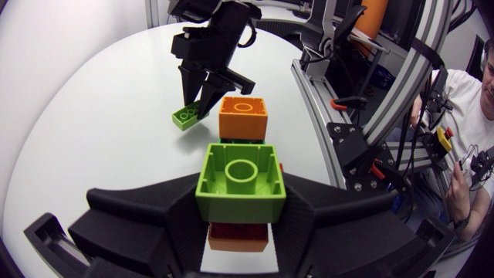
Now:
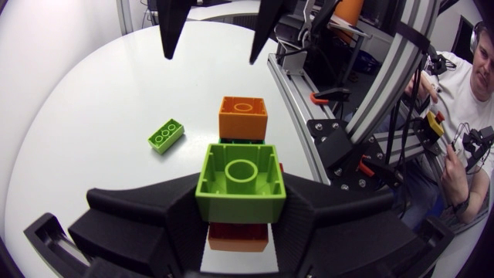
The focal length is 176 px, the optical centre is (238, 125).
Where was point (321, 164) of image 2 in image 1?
[337, 162]
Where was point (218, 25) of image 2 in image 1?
hidden
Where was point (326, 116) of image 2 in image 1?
[344, 121]
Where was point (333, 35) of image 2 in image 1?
[353, 47]
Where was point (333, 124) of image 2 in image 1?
[350, 129]
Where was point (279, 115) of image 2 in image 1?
[300, 116]
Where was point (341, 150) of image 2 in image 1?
[356, 151]
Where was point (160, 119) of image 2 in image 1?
hidden
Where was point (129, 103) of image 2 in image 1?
[156, 92]
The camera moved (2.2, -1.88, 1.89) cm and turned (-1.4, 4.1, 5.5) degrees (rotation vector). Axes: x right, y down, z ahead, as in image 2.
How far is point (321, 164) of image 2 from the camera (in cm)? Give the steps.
In image 1: (337, 162)
Lens distortion: too large to triangulate
Depth ≈ 24.6 cm
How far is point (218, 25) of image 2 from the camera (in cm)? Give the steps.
In image 1: hidden, so can't triangulate
Depth ≈ 74.9 cm
